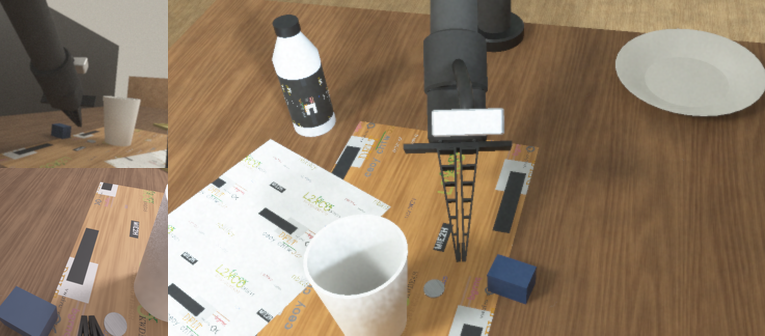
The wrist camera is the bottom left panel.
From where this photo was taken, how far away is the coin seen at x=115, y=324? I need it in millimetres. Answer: Its depth is about 157 millimetres.
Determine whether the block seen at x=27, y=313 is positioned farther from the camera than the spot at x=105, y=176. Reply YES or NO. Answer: NO.
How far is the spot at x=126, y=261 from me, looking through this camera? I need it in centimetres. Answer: Depth: 21.0 centimetres.
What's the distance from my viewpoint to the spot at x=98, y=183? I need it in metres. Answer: 0.336 metres or so.
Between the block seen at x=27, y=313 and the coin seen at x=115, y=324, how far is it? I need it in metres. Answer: Roughly 0.082 metres in a straight line.
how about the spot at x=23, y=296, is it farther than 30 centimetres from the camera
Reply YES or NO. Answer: NO.
